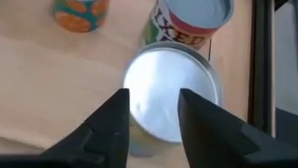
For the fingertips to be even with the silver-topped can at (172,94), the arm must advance 52 mm.
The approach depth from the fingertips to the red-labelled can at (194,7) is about 132 mm.
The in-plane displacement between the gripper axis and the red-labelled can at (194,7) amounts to 43 mm right and 20 mm up.
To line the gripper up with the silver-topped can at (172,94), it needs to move 15 mm right.
